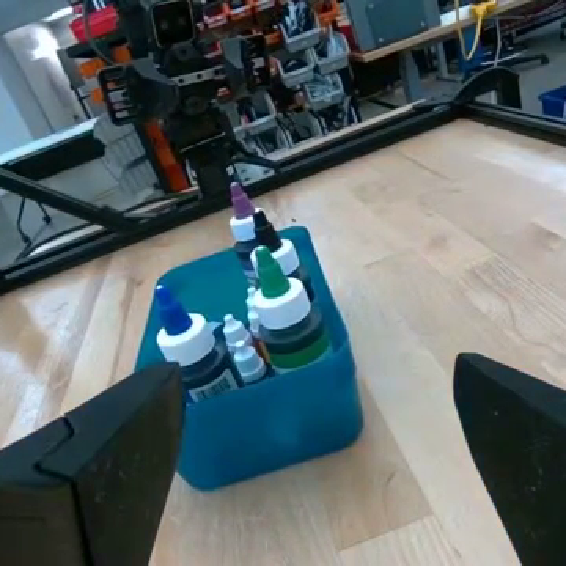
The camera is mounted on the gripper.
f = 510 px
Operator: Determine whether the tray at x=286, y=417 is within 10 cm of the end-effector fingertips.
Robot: No
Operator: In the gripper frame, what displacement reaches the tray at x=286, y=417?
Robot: 0.5 cm left, 10.6 cm down, 13.4 cm forward
